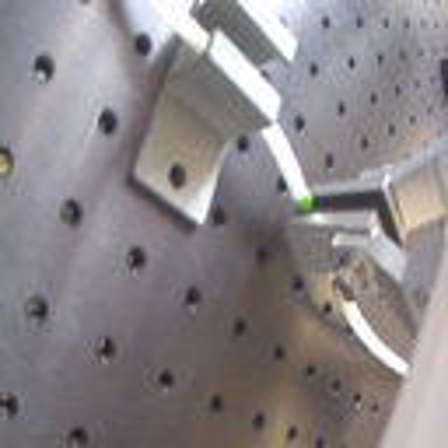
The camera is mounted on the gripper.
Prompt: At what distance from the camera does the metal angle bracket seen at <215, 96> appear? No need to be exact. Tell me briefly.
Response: That's 0.12 m.

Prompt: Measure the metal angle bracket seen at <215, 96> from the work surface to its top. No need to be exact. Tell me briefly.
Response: I'd say 0.03 m.

